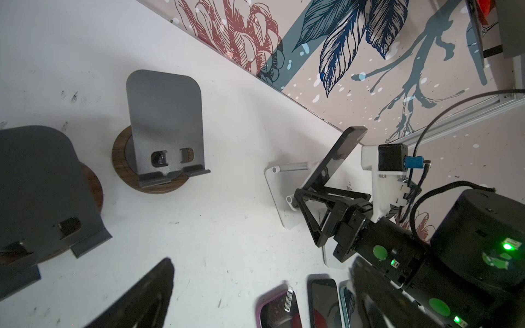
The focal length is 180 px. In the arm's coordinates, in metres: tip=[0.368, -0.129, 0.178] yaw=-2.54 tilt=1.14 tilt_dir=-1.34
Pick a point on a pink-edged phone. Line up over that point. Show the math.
Pink-edged phone: pixel (277, 311)
Spot straight below the gripper: (170, 273)
Offset right in the image ≈ 0.149 m
Offset up in the image ≈ -0.042 m
Image right, in the arm's axes = (cos(yaw), sin(yaw)) = (cos(-2.54), sin(-2.54)) = (-0.824, -0.566)
Image up, in the arm's axes = (-sin(yaw), cos(yaw)) = (0.566, -0.824)
Move = offset right · image right + offset up · image up = 0.149 · (-0.824, -0.566) + (-0.042) · (0.566, -0.824) = (-0.147, -0.050) m
Target = tip + move = (0.368, -0.129) + (-0.147, -0.050) = (0.221, -0.179) m
Distance to move = √((-0.147)² + (-0.050)²) = 0.155 m
Lined up before moving (within 0.02 m)? 0.155 ≥ 0.02, so no
